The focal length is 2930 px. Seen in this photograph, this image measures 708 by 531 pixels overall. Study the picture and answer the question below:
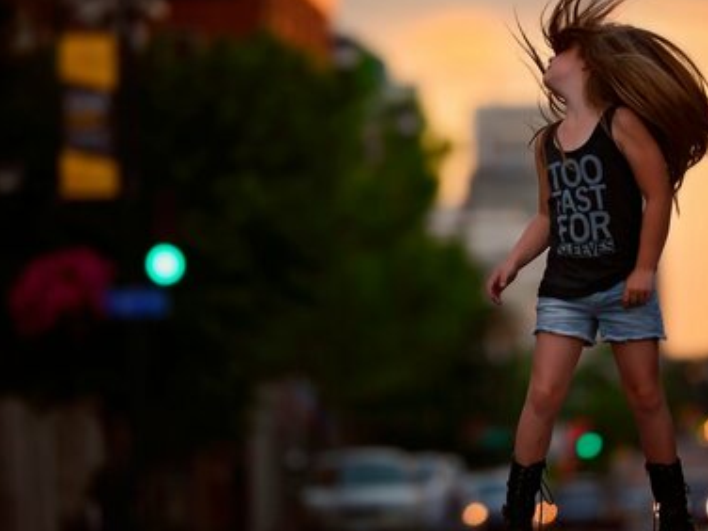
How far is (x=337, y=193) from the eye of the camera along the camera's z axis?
63.2 metres

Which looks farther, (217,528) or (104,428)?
(217,528)

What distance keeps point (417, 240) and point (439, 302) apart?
164 cm

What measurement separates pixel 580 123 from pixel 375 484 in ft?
127

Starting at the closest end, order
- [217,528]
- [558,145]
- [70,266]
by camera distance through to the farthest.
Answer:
1. [558,145]
2. [70,266]
3. [217,528]

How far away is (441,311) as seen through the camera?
239 feet

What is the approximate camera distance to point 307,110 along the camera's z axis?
57.0 m

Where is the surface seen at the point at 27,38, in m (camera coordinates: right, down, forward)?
(-5.72, -3.97, 51.34)

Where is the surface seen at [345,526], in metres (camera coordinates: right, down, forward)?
(-0.14, 4.22, 47.47)

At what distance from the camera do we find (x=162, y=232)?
30813mm

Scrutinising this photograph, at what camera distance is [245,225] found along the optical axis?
41355 mm

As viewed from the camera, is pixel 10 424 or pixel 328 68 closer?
pixel 10 424

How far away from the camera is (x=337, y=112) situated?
62.8 metres

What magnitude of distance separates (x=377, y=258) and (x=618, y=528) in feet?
38.0

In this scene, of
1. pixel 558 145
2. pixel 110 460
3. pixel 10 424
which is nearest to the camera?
pixel 558 145

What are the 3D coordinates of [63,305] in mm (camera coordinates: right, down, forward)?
(-3288, 458, 33189)

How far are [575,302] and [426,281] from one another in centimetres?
6280

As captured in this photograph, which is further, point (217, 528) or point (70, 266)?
point (217, 528)

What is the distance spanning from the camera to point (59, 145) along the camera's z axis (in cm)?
3909

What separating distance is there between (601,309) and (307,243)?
33.4 metres

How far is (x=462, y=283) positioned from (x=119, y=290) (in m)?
46.0

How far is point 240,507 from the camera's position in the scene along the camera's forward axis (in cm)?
6900

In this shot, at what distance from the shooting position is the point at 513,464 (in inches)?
373
